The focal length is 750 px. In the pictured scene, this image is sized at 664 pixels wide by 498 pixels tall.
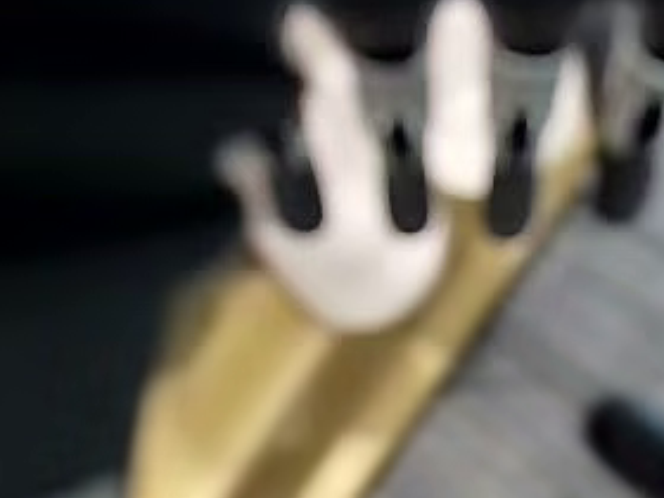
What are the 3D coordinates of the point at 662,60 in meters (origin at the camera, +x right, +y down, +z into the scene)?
(0.049, -0.028, 0.110)

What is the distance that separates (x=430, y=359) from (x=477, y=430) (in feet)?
0.31

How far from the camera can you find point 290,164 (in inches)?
5.56

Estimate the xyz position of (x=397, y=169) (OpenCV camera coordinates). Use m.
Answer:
(0.014, -0.017, 0.161)

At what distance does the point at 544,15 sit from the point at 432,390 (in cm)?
56.9

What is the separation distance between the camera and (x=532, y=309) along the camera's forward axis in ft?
2.10

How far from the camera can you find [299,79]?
125mm

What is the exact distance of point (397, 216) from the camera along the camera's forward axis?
0.18 metres

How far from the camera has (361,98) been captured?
0.14 m

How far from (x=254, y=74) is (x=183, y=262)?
4.0 centimetres

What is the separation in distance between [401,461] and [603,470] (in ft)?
0.60

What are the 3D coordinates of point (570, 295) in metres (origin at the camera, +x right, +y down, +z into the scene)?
(0.207, 0.039, 0.629)

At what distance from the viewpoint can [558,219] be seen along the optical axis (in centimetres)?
65.1

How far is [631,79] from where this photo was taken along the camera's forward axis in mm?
118

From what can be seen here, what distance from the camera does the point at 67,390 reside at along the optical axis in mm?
157

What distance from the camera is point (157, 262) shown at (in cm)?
14.0
